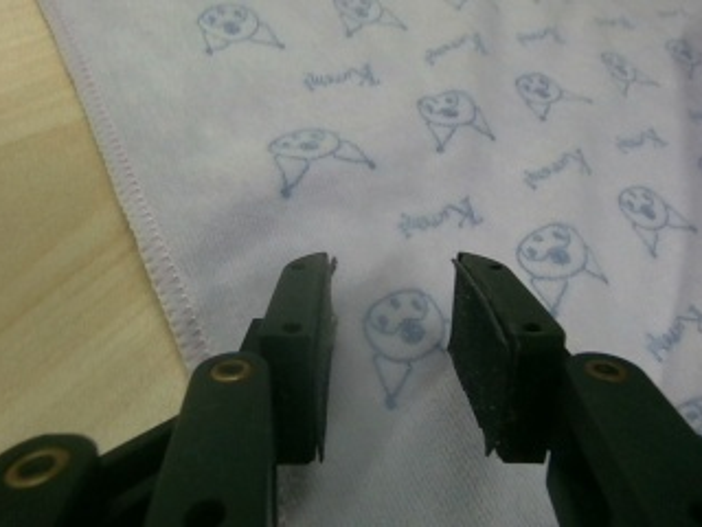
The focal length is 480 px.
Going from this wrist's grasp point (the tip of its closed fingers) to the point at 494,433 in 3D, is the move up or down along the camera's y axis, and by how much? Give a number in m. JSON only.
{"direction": "down", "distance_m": 0.021}

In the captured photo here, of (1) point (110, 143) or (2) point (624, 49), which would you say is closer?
(1) point (110, 143)

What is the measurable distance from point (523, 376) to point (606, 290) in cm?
9.3

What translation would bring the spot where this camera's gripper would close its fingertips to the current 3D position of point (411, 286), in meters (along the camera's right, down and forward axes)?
(0.006, -0.002, 0.006)

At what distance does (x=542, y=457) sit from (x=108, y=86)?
13.6 cm

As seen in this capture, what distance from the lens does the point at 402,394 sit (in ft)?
0.321

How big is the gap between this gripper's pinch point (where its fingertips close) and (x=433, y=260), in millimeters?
22

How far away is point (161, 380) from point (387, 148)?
95mm

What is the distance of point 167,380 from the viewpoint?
0.105 m

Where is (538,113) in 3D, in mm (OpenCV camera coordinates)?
(74, -59, 188)

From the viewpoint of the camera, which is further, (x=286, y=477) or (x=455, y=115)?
(x=455, y=115)

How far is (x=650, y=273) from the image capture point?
0.164 metres

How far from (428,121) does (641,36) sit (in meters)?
0.155

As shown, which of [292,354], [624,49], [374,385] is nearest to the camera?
[292,354]

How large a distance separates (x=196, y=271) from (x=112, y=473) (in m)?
0.045

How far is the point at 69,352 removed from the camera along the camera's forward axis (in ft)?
0.333

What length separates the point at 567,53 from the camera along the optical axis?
21.5 centimetres

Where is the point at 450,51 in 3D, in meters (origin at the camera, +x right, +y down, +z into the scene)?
(0.040, -0.084, 0.189)

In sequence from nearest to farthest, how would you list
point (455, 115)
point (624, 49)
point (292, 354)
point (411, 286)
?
1. point (292, 354)
2. point (411, 286)
3. point (455, 115)
4. point (624, 49)

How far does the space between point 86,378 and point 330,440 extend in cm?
5.4

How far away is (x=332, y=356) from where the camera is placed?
0.328 feet

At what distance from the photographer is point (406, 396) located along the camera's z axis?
98 mm

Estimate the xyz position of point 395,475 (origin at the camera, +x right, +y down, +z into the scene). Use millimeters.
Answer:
(8, 40, 90)

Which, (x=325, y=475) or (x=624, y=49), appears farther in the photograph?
(x=624, y=49)

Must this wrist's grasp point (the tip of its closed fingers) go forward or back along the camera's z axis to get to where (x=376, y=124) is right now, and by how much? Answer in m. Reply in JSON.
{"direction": "forward", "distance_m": 0.044}

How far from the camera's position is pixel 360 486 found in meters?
0.088

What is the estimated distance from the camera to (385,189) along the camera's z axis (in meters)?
0.141
